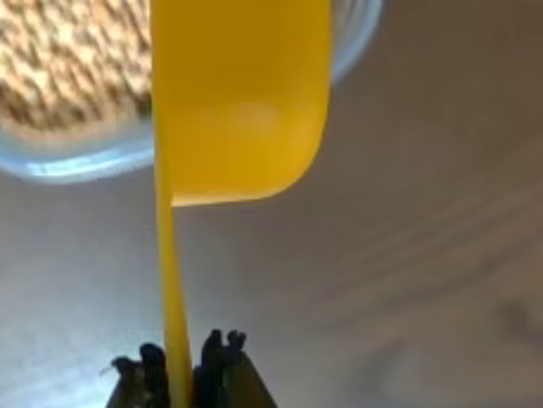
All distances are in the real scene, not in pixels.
How far would I have to move to get from the spot at pixel x=150, y=143 to the spot at pixel x=88, y=32 in a straight line? Reply in plain English.
Roughly 2.0 inches in a straight line.
What's the distance from my viewpoint to the spot at pixel x=454, y=271? Reply in plain English.
14.2 inches or so.
Answer this for the image: the spot at pixel x=150, y=143 closer to the camera than the spot at pixel x=380, y=238? (yes/no)
Yes
how far is it the spot at pixel x=454, y=271 to the spot at pixel x=458, y=283
Reply in plain English.
The distance is about 0.2 inches.
Let me know the depth of the spot at pixel x=129, y=148. Reply in plain English.
It's roughly 10.1 inches from the lens.
Is the spot at pixel x=541, y=276 nearer the camera than the spot at pixel x=88, y=32, or is it the reverse? Reply in plain English.
The spot at pixel x=88, y=32 is closer.
